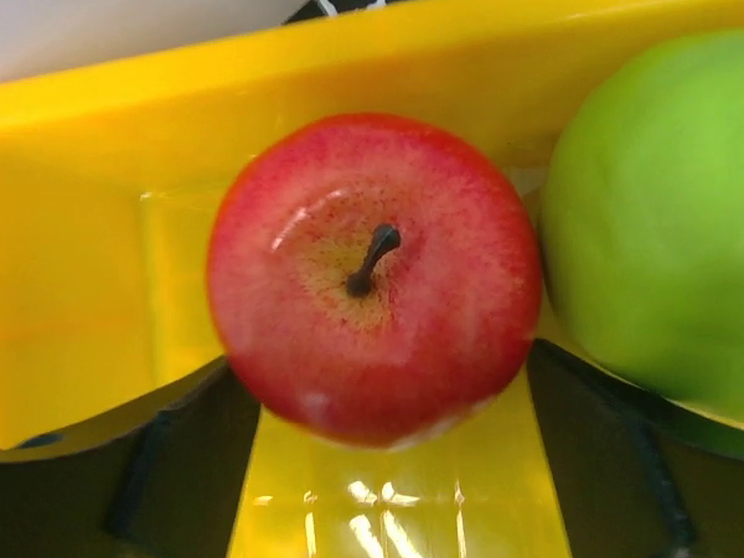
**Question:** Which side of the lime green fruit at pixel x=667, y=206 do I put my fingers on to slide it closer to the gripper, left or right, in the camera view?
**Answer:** right

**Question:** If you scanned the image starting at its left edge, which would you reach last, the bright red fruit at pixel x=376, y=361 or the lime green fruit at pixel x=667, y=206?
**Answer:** the lime green fruit

